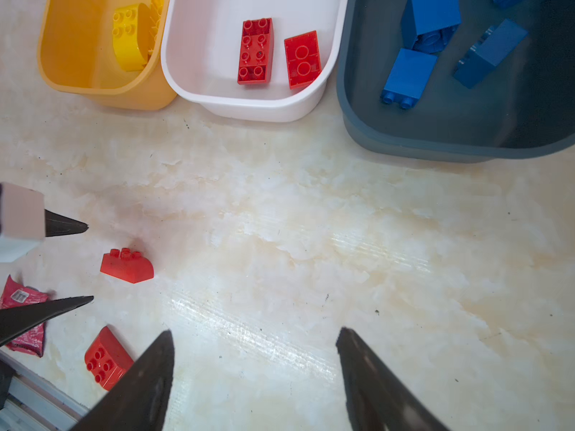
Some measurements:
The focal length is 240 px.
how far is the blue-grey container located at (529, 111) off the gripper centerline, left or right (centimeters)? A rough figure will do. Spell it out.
Twenty-three centimetres to the right
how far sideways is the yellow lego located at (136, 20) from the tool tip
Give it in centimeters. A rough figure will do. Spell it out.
Thirteen centimetres to the left
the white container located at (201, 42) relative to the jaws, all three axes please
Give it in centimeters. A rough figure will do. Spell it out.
Six centimetres to the left; twelve centimetres up; twenty-seven centimetres forward
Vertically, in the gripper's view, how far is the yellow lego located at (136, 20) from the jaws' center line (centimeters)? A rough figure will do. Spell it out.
Fourteen centimetres up
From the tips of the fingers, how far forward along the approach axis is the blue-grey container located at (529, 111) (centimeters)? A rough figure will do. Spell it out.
Fourteen centimetres
